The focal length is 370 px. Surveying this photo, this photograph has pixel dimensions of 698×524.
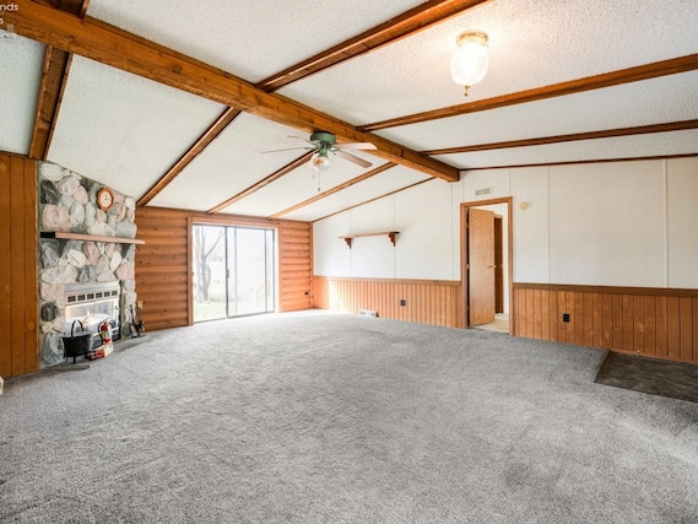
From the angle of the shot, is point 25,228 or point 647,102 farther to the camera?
point 25,228

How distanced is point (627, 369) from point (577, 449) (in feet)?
7.54

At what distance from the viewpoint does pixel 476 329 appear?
20.2ft

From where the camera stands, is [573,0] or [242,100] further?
[242,100]

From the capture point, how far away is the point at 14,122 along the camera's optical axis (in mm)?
3423

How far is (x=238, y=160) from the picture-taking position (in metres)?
4.84

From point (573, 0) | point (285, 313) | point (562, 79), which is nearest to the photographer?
point (573, 0)

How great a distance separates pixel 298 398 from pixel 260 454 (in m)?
0.90

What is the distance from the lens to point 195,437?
2.54 meters

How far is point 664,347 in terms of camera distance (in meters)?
4.37

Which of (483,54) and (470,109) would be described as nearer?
(483,54)

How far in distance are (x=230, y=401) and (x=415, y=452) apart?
5.52ft

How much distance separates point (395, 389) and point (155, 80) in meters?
3.15

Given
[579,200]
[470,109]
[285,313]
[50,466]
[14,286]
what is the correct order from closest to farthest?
1. [50,466]
2. [470,109]
3. [14,286]
4. [579,200]
5. [285,313]

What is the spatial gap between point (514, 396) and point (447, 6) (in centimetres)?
297

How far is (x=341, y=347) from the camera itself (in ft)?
16.3

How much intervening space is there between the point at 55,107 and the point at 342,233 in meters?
5.78

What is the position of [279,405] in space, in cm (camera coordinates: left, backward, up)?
(57, -305, -119)

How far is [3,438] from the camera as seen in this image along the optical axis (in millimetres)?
2599

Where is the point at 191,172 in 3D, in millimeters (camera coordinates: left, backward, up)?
(2144, -5106, 1229)

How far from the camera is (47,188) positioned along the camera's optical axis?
4430mm

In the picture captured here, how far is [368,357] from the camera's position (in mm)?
4462

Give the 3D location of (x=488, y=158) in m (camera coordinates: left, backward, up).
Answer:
(-2.02, -5.20, 1.49)
